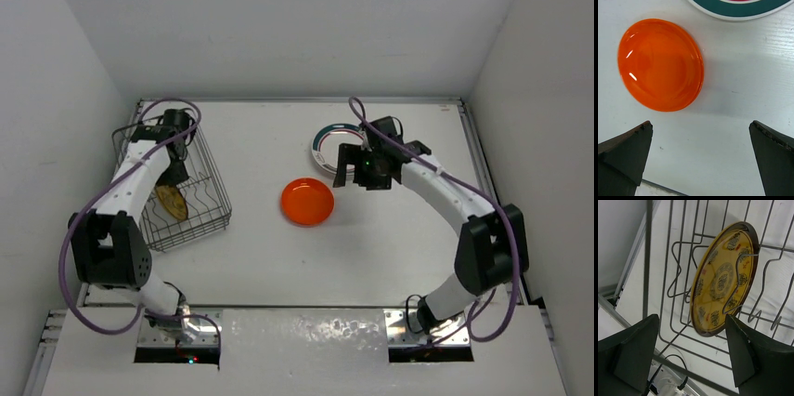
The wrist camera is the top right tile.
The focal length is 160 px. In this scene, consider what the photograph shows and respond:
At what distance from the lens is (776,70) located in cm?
22.2

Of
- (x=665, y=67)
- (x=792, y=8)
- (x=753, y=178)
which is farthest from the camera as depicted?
(x=753, y=178)

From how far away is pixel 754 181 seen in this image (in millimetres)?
297

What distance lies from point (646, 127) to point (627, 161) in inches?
1.48

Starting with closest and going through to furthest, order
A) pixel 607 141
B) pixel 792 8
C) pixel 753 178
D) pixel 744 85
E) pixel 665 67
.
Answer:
pixel 607 141, pixel 792 8, pixel 744 85, pixel 665 67, pixel 753 178

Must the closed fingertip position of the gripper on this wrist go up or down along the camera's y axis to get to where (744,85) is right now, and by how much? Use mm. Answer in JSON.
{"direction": "up", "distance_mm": 43}

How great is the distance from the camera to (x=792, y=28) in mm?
199

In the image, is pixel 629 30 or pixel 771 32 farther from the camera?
pixel 629 30

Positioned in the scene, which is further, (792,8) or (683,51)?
(683,51)

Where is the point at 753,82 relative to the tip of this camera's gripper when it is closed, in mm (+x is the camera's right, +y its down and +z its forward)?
(83, -48, 89)

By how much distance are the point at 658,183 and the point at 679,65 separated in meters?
0.30

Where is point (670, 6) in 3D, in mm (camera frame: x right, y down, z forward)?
(-39, -138, 241)

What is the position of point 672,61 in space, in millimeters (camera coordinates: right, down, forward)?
(-38, -59, 266)

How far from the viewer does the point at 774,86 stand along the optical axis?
23.0 cm

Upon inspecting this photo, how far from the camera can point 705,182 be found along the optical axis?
1.117 feet

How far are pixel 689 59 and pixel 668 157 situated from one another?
21.9 centimetres

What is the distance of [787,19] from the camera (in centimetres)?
19.8

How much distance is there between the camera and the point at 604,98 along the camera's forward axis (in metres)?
0.35

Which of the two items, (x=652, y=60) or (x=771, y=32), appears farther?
(x=652, y=60)

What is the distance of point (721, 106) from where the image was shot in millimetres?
268

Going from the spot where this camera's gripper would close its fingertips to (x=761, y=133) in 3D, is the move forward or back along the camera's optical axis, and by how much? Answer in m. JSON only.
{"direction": "back", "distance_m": 0.031}

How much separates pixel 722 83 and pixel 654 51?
124 millimetres

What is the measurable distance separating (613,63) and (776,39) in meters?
0.28

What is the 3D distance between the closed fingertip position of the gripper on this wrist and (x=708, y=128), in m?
0.15

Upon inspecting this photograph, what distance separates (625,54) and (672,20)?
100mm

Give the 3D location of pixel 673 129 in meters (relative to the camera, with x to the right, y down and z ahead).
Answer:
(-0.045, 0.062, 0.319)

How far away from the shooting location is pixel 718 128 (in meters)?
0.28
